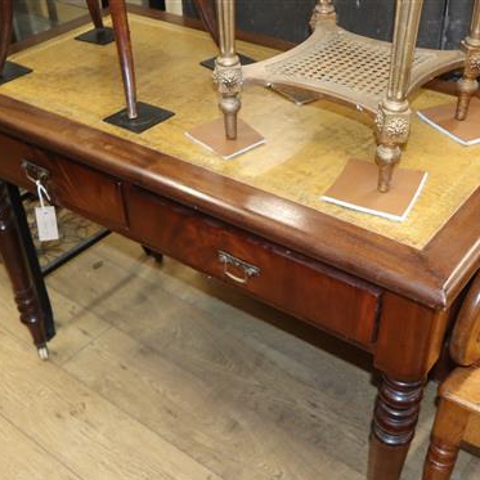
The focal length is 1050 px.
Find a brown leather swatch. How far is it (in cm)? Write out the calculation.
Position in the image: (368, 193)
Endpoints: (328, 188), (418, 192)
Apparent span = sqrt((418 - 328)**2 + (192 - 188)**2) = 90 px
Actual span ~ 14.1 cm
Depth = focal length * actual span / apparent span = 1050 * 14.1 / 90 = 164.5 cm
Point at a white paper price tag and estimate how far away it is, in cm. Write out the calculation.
Position in the image: (45, 215)
Endpoints: (37, 180), (49, 240)
Apparent span = sqrt((49 - 37)**2 + (240 - 180)**2) = 61 px
Actual span ~ 11.7 cm
Depth = focal length * actual span / apparent span = 1050 * 11.7 / 61 = 201.4 cm
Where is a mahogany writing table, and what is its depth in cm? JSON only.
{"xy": [256, 200], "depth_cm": 164.4}
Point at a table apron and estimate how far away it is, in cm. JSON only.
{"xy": [185, 233], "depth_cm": 177.7}
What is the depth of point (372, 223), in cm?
159.5
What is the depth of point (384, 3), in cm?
211.9
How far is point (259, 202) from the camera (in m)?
1.638
